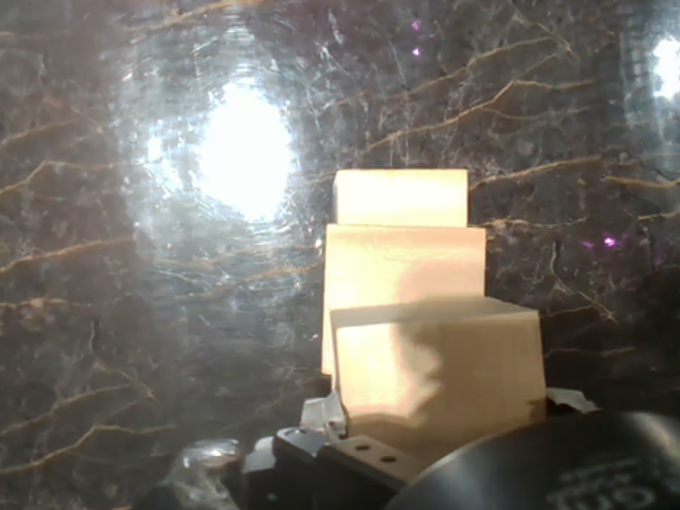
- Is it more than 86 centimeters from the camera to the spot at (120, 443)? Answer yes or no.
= no
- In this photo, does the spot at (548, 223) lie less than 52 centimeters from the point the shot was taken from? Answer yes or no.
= yes
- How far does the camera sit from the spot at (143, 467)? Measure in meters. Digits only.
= 0.366
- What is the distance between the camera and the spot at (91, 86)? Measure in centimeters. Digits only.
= 35.6
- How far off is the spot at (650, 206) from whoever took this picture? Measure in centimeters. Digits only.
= 36.5
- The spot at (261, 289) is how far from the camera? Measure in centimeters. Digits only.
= 36.3
